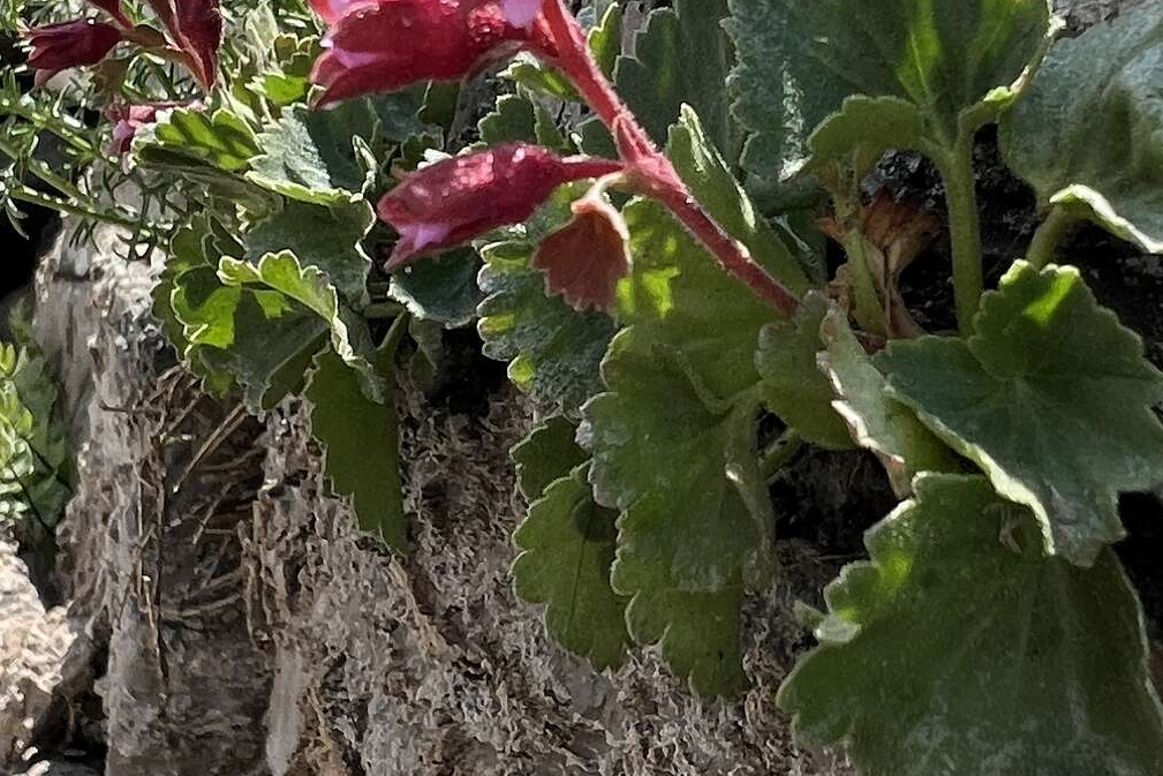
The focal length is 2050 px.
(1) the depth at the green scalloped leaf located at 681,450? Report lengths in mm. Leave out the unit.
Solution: 282
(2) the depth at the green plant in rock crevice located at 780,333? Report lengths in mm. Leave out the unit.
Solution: 265
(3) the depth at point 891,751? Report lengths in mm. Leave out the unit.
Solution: 256
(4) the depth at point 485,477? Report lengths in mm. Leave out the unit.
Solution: 391
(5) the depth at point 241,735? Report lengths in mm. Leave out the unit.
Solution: 552
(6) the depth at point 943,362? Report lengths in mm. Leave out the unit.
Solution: 262
